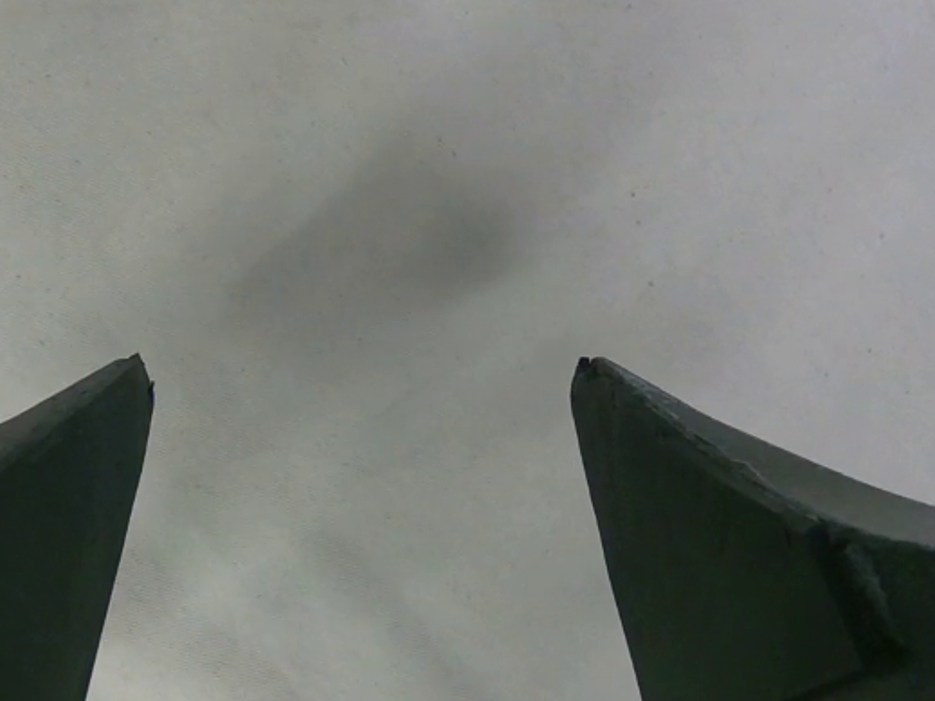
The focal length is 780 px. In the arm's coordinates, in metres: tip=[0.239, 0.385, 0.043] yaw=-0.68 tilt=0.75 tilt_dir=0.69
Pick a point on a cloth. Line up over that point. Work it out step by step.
Cloth: pixel (357, 128)
Spot straight below the gripper: (337, 339)
Offset right in the picture ~ 0.004 m
Offset up in the picture ~ 0.047 m
Picture right, in the arm's axes = (cos(yaw), sin(yaw)) = (cos(-0.68), sin(-0.68)) = (0.778, -0.629)
Picture up, in the arm's axes = (-sin(yaw), cos(yaw)) = (0.629, 0.778)
Move = offset right * picture right + offset up * picture up = 0.004 * (0.778, -0.629) + 0.047 * (0.629, 0.778) = (0.033, 0.034) m
New position = tip + move = (0.239, 0.385) + (0.033, 0.034) = (0.272, 0.419) m
Length of the move = sqrt(0.033**2 + 0.034**2) = 0.047 m
Lined up to begin with (within 0.02 m)? 0.047 >= 0.02, so no
